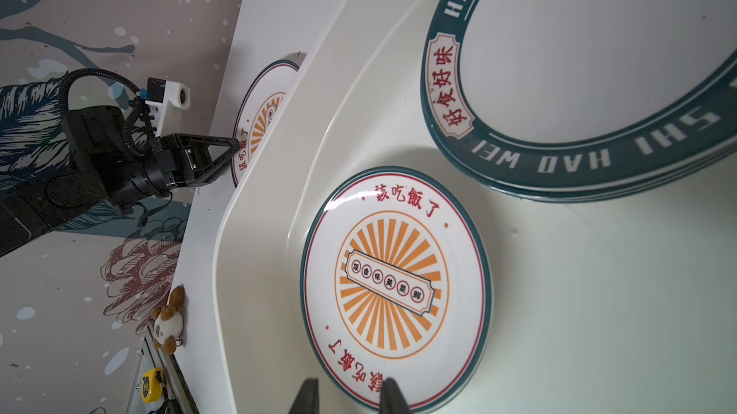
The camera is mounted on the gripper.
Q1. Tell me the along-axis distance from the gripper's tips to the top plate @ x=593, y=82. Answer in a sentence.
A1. Along the gripper's pointing direction, the top plate @ x=593, y=82 lies ahead of the fingertips by 4.3 inches.

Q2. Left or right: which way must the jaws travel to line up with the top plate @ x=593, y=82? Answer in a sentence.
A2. In this image, the top plate @ x=593, y=82 sits on the gripper's right.

